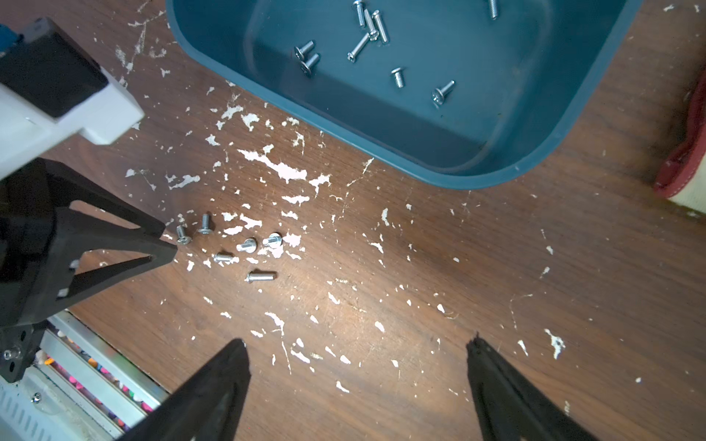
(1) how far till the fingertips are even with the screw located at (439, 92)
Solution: 0.131 metres
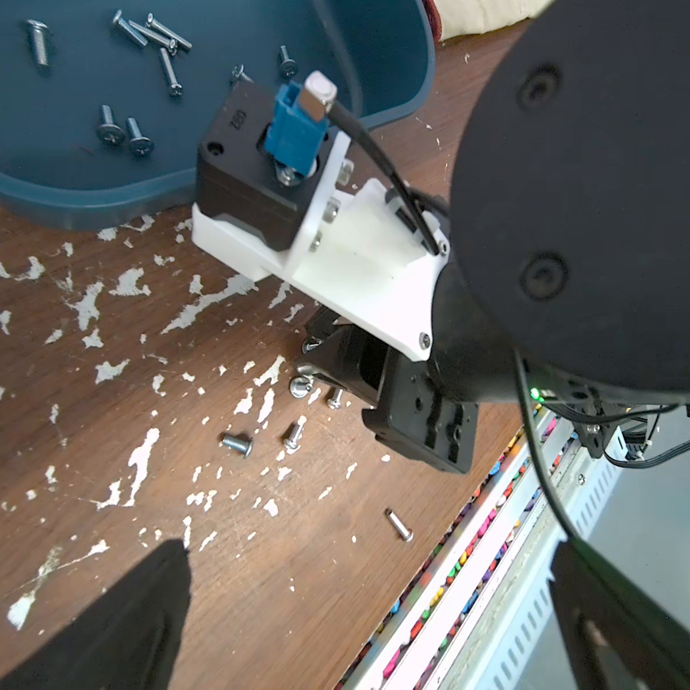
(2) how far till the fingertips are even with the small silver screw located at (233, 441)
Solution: 0.099 metres
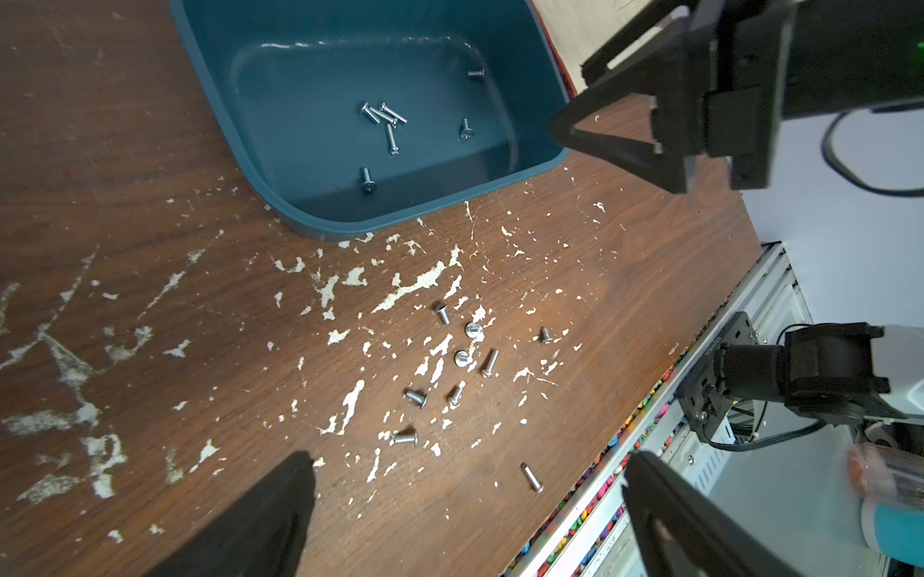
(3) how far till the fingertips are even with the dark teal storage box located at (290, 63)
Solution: 0.211 metres
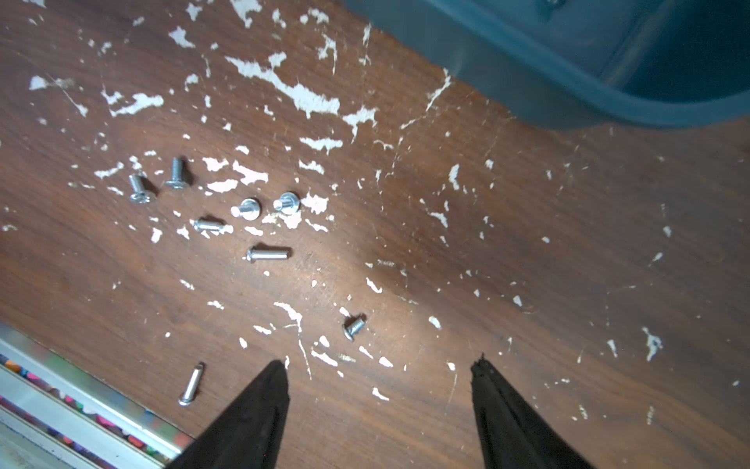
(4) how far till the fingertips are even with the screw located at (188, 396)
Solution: 0.043 metres
